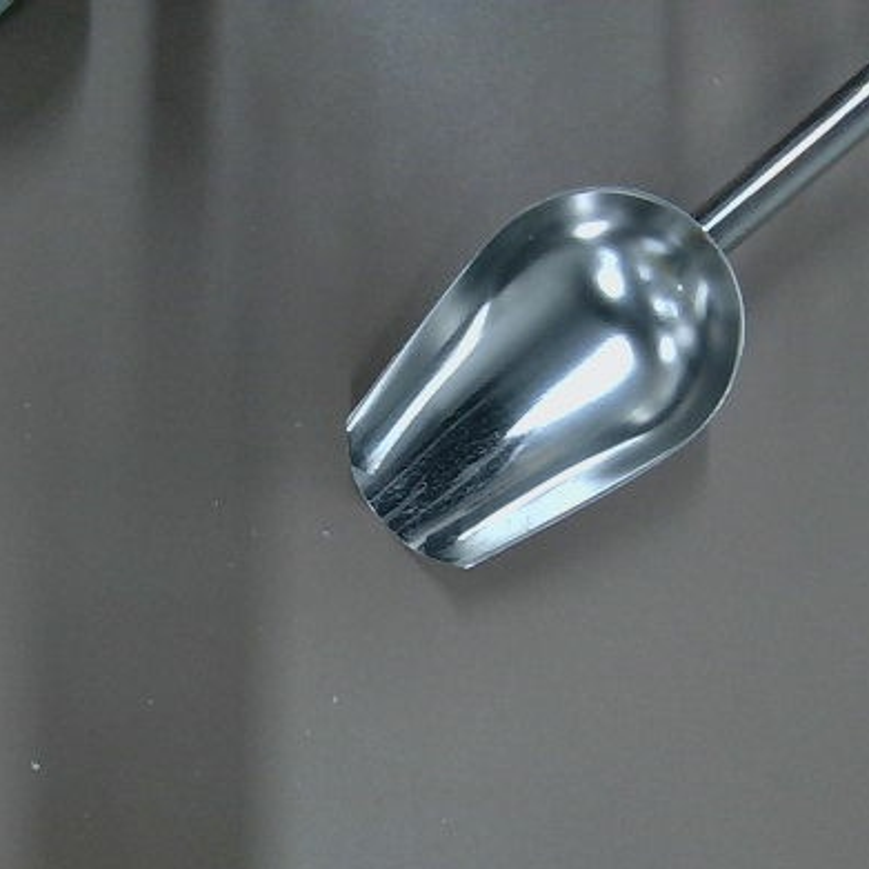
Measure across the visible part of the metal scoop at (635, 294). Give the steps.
True size ≈ 22.0 cm
Edges: (395, 535), (863, 67)
Apparent size = √((863 - 395)² + (535 - 67)²) = 662 px
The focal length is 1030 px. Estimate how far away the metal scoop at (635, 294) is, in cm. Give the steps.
Distance = focal length × true size / apparent size = 1030 × 22.0 / 662 = 34.2 cm
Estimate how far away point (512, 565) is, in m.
0.386
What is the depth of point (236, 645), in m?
0.390
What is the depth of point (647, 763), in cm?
38.3
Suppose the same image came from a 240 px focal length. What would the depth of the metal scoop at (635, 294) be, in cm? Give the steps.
Distance = focal length × true size / apparent size = 240 × 22.0 / 662 = 8.0 cm
